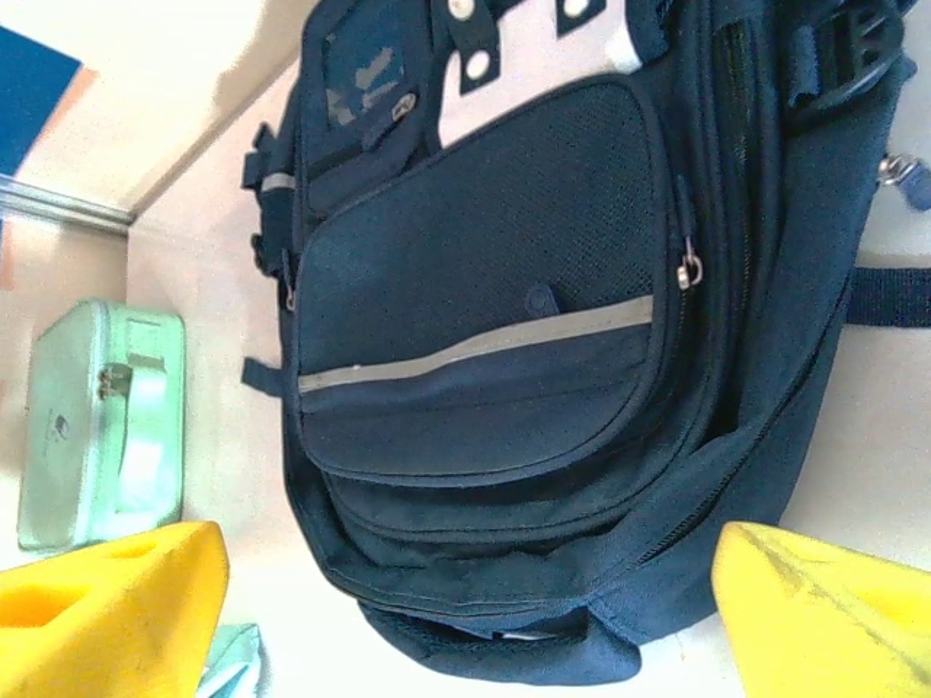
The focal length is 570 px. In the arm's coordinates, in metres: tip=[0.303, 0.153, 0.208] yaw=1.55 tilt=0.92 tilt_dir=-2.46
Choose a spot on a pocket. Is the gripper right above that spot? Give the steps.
Pocket: at (492, 313)
Spot straight below the gripper: (707, 508)
Error right in the image ≈ -0.084 m
Error up in the image ≈ 0.076 m
Image right, in the arm's axes = (cos(yaw), sin(yaw)) = (cos(1.55), sin(1.55)) = (0.021, 1.000)
Image up, in the arm's axes = (-sin(yaw), cos(yaw)) = (-1.000, 0.021)
Move = error right × image right + error up × image up = -0.084 × (0.021, 1.000) + 0.076 × (-1.000, 0.021) = (-0.078, -0.082) m
New position = tip + move = (0.303, 0.153) + (-0.078, -0.082) = (0.225, 0.071) m
Distance to move = √((-0.078)² + (-0.082)²) = 0.113 m
Lined up (within 0.02 m)? 0.113 ≥ 0.02, so no
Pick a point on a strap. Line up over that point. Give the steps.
Strap: at (890, 297)
Spot straight below the gripper: (707, 508)
Error right in the image ≈ 0.050 m
Error up in the image ≈ 0.077 m
Image right, in the arm's axes = (cos(yaw), sin(yaw)) = (cos(1.55), sin(1.55)) = (0.021, 1.000)
Image up, in the arm's axes = (-sin(yaw), cos(yaw)) = (-1.000, 0.021)
Move = error right × image right + error up × image up = 0.050 × (0.021, 1.000) + 0.077 × (-1.000, 0.021) = (-0.076, 0.052) m
New position = tip + move = (0.303, 0.153) + (-0.076, 0.052) = (0.227, 0.205) m
Distance to move = √((-0.076)² + 0.052²) = 0.092 m
Lined up before the move (within 0.02 m)? 0.092 ≥ 0.02, so no
